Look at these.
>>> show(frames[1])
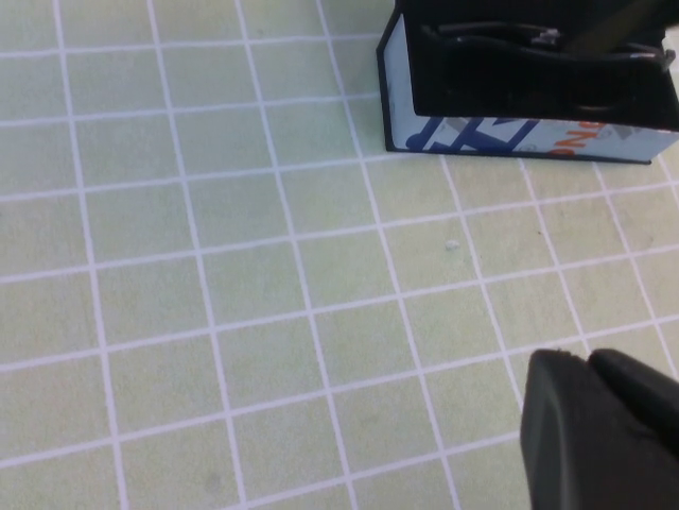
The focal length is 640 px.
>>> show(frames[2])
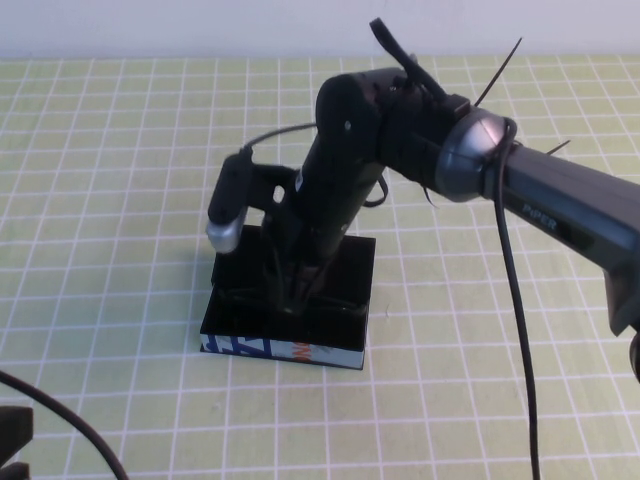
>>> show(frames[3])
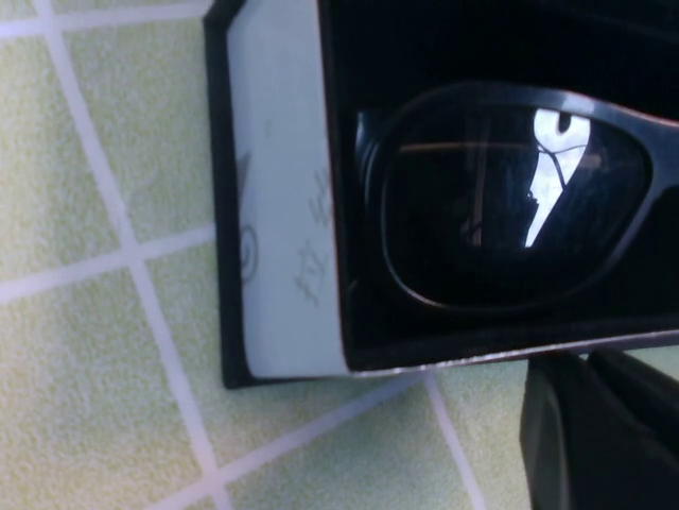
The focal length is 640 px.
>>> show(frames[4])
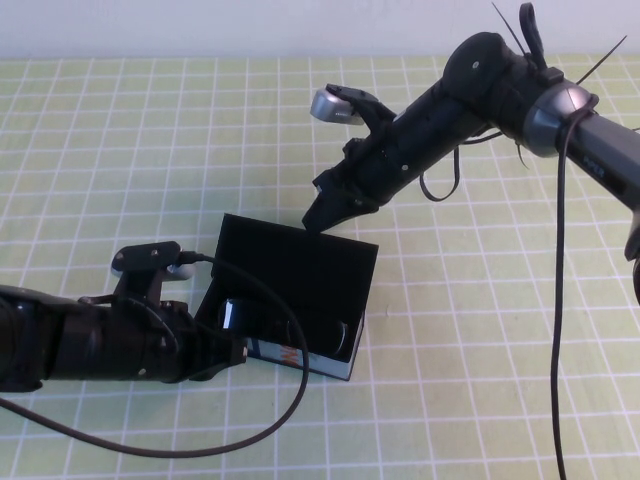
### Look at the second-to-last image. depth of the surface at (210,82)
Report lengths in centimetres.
12.7

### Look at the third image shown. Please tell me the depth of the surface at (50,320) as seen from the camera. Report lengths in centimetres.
10.8

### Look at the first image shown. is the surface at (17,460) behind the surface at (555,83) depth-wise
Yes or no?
no

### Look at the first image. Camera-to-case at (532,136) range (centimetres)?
35.4

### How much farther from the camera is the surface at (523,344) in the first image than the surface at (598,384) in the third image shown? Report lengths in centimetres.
23.3

